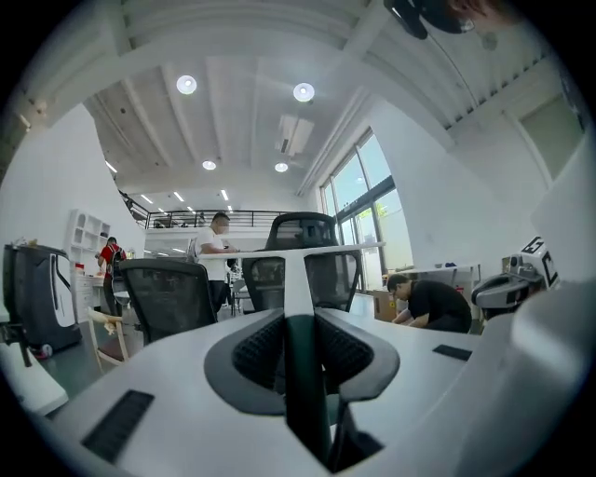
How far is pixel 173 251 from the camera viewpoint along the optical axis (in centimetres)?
465.6

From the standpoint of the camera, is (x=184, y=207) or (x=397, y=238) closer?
(x=397, y=238)

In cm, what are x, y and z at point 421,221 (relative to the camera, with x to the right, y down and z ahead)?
(208.1, -30.5, 189.5)

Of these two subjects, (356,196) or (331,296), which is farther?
(356,196)

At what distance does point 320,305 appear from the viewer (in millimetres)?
595

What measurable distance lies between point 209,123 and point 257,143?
1889mm

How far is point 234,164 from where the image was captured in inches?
222.69

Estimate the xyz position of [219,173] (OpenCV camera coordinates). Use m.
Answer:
(-3.509, -2.976, 5.550)

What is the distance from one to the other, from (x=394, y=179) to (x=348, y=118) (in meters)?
2.291

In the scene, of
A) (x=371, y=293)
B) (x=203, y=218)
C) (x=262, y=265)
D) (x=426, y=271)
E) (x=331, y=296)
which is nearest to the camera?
(x=262, y=265)

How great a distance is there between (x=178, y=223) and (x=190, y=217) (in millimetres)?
601

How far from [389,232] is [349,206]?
5.090 feet

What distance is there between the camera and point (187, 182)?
5179mm

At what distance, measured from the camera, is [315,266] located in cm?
56.0

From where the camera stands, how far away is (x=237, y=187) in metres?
5.841

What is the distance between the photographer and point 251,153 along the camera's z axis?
513.6cm

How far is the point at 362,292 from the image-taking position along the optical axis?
11.887 feet
